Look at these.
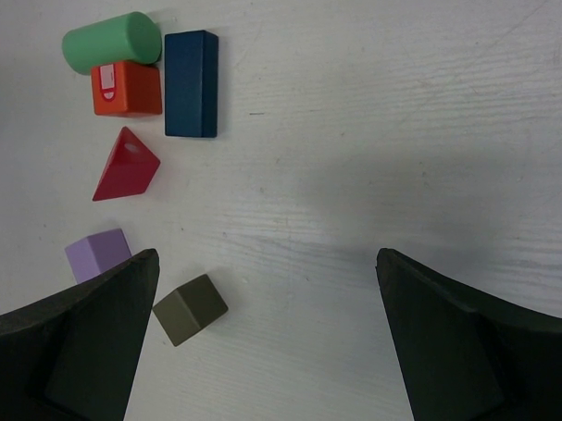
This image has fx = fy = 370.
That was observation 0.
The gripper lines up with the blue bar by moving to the left.
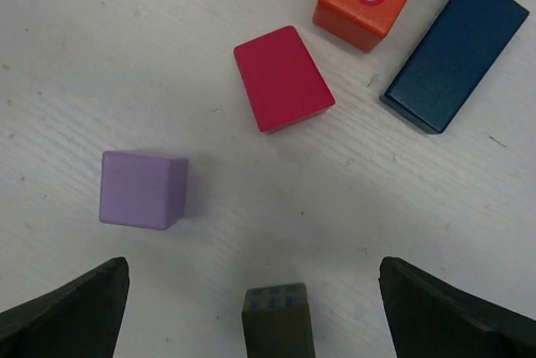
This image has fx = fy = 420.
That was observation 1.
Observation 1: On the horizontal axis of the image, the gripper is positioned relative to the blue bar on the left.
